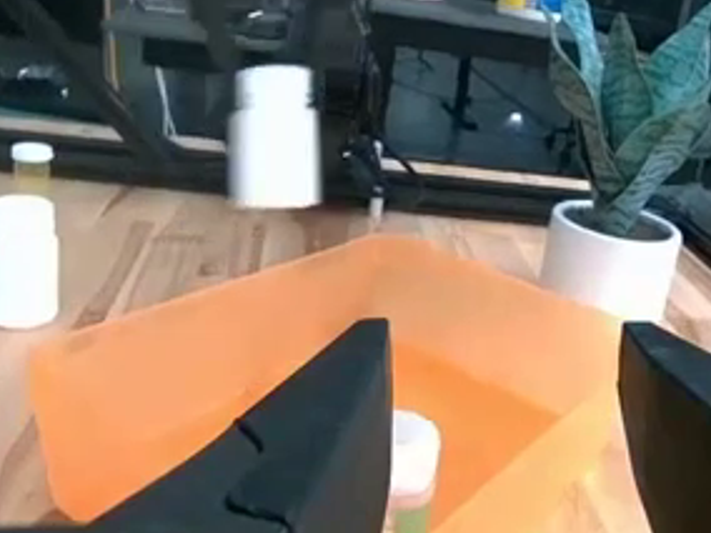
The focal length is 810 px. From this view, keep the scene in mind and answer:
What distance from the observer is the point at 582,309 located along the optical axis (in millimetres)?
436

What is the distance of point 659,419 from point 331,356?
3.7 centimetres

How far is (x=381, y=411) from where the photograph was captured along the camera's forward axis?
93 millimetres

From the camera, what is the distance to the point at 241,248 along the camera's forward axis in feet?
2.068

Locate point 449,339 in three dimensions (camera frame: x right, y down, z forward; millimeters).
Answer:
(58, 43, 495)

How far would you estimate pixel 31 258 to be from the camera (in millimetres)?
475

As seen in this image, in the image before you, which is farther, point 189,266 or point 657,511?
point 189,266

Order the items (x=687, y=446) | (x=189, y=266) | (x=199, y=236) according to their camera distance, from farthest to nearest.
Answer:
(x=199, y=236)
(x=189, y=266)
(x=687, y=446)

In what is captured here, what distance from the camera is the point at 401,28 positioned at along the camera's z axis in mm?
1247

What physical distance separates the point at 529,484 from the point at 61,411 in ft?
0.613

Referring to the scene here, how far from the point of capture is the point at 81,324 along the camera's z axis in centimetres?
50.0

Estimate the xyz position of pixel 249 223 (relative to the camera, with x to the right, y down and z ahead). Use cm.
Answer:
(-8.6, -3.6, 68.2)

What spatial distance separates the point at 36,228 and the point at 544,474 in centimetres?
30.8

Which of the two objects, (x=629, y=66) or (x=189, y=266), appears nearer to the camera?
(x=629, y=66)

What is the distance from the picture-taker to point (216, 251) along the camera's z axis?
0.625 m

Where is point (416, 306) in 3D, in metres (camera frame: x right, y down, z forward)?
(0.039, 0.024, 0.507)

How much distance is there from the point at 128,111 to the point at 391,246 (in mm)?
339

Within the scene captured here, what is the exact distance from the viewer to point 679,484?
3.29 inches

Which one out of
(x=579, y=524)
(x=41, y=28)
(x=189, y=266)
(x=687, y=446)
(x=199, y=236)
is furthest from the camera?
(x=41, y=28)

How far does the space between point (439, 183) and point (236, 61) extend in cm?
40.6

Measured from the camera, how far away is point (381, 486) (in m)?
0.096

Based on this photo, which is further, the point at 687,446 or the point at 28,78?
the point at 28,78

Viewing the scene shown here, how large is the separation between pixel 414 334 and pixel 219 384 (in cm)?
13.3
